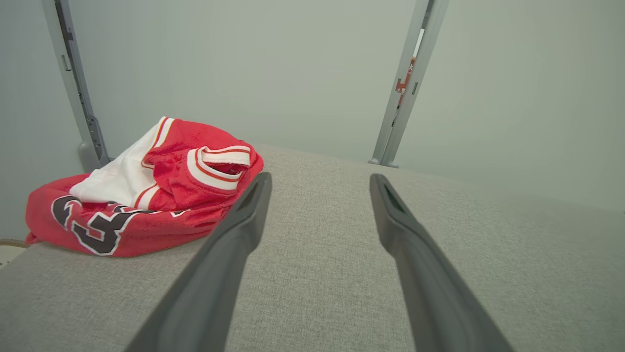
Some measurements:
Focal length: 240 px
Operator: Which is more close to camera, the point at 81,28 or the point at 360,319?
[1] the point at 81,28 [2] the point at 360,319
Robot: [2] the point at 360,319
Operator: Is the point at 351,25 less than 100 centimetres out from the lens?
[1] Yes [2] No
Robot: [1] Yes
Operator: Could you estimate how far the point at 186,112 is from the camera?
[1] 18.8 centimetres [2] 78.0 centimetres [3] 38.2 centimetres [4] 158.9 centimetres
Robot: [2] 78.0 centimetres
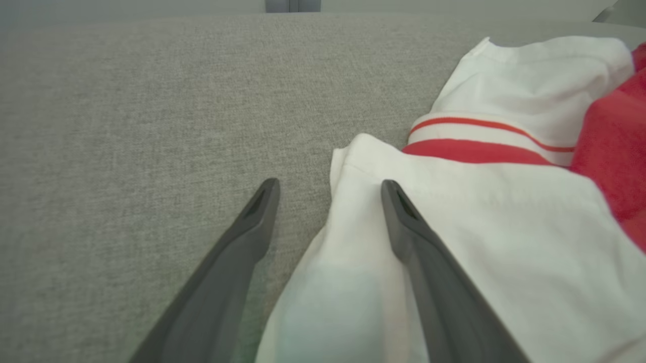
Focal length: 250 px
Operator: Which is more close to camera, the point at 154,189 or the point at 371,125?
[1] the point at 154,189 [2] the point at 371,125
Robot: [1] the point at 154,189
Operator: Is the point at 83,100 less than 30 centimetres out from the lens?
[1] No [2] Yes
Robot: [2] Yes
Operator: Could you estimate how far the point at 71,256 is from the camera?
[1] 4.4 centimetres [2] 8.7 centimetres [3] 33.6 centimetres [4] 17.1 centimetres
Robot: [2] 8.7 centimetres
